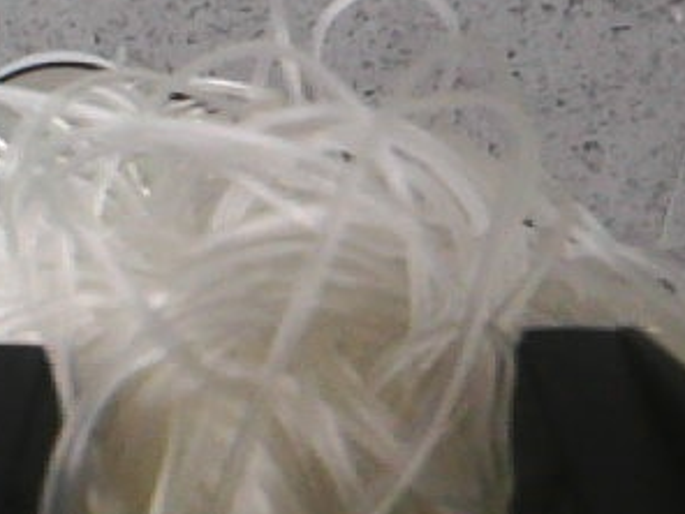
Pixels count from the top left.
From where the picture was taken, the surface at (216, 45) is about 25 centimetres away.
In camera coordinates, the surface at (89, 28) has a depth of 24 centimetres.
Depth comparison of the surface at (186, 140) and the surface at (674, 505): the farther is the surface at (186, 140).
Relative to the camera, the surface at (133, 417) sits at a depth of 12 centimetres.
Looking at the surface at (153, 288) and the surface at (93, 98), the camera sits closer to the surface at (153, 288).
